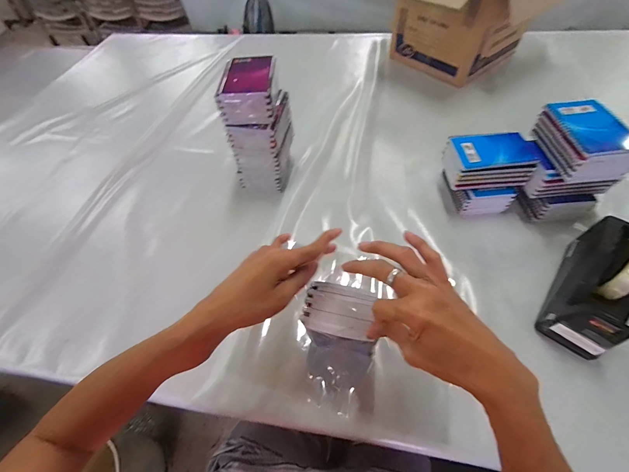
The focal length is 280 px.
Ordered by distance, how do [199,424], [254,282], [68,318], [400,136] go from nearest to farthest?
[254,282] → [68,318] → [400,136] → [199,424]

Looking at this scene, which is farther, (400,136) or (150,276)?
(400,136)

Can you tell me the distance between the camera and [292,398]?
417 mm

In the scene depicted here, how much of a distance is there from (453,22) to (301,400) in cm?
97.8

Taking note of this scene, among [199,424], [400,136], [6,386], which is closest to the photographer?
[400,136]

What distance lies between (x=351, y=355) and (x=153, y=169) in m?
0.627

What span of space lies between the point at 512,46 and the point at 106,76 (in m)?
1.387

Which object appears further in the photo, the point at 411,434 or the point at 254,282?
the point at 411,434

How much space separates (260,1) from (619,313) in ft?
5.624

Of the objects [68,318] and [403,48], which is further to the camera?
[403,48]

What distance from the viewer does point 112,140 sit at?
846 mm

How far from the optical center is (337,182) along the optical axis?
61.1 cm

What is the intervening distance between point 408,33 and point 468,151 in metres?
0.582

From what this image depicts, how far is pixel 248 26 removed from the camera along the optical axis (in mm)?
1413

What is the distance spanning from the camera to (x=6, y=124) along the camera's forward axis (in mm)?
942

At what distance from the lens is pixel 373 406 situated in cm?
39.8

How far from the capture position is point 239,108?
1.558 feet

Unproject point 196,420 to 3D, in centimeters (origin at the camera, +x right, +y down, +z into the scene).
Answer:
(-50.2, 78.7, 117.6)

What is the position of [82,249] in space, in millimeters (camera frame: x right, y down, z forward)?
(-485, 27, 578)

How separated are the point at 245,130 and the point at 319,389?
0.460m

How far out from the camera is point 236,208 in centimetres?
60.3

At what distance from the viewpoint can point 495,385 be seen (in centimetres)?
19.9

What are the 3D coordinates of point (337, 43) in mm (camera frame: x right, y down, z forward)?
(89, -740, 1059)
